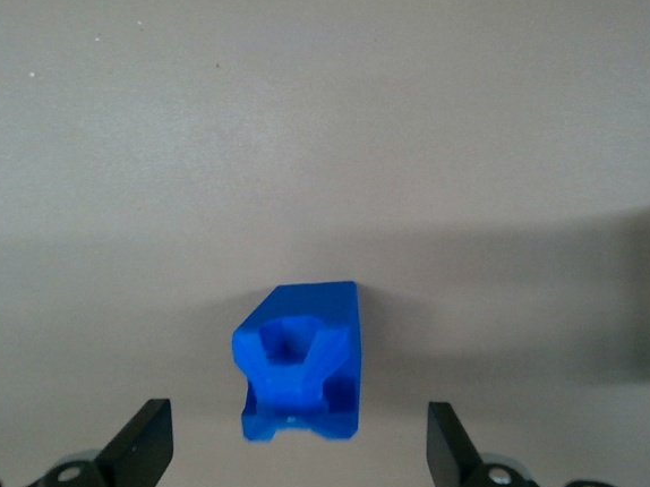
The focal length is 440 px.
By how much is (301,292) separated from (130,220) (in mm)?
108

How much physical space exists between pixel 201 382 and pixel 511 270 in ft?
0.609

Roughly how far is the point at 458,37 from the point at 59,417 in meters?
0.314

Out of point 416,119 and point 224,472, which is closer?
point 416,119

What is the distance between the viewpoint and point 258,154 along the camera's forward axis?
0.773 ft

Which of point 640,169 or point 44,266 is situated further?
point 44,266

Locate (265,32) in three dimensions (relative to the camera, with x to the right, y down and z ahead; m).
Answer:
(-0.031, -0.110, 0.228)

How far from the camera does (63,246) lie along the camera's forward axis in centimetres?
25.2

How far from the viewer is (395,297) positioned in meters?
0.237

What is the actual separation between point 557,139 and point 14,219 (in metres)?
0.302

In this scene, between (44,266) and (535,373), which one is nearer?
(535,373)

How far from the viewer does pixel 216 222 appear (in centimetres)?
24.2

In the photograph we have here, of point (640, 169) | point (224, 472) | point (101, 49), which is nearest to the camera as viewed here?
point (640, 169)

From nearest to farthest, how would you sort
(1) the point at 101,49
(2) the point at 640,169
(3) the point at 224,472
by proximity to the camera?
1. (2) the point at 640,169
2. (1) the point at 101,49
3. (3) the point at 224,472

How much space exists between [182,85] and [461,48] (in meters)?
0.147

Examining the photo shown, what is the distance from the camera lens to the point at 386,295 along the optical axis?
23.7 centimetres

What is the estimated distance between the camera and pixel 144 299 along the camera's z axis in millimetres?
251

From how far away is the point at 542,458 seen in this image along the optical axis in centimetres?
23.9

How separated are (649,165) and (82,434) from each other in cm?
35.3

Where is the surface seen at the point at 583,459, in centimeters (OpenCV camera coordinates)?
(14.5, 12.1, 23.7)

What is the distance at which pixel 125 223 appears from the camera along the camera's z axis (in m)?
0.247

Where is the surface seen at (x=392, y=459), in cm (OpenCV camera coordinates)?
(3.9, 12.5, 24.8)

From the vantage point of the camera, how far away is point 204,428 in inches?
10.11
